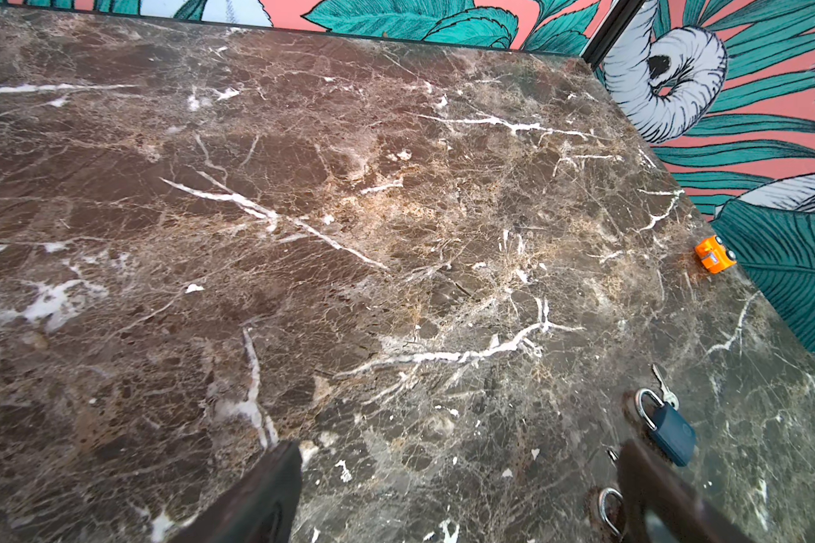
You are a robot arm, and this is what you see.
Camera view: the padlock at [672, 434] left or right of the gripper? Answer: right
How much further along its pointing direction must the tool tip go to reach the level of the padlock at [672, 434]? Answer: 0.136 metres
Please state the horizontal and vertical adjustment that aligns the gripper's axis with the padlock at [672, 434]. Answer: 0.192 metres right, then 0.165 metres down
